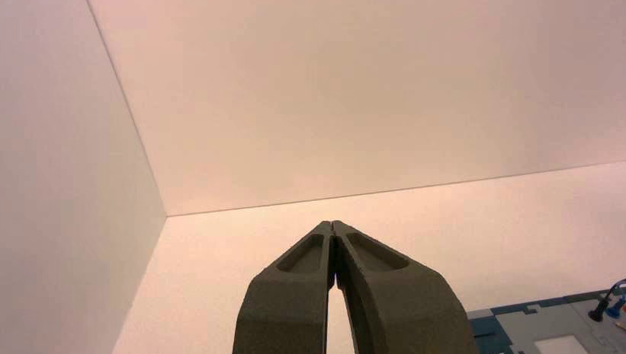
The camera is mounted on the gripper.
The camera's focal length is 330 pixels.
Taking depth into account, the surface at <467, 92> and the surface at <169, 20> are 56.3 cm apart.
The picture puts the surface at <169, 20> at a depth of 53.2 cm.
Taking the surface at <97, 52> as the reference, the surface at <467, 92> is farther away by 13.9 cm.
The distance from the camera to the surface at <305, 192> is 74.0 cm.
From the viewpoint of this photo, the surface at <97, 327> is 45.8 cm away.
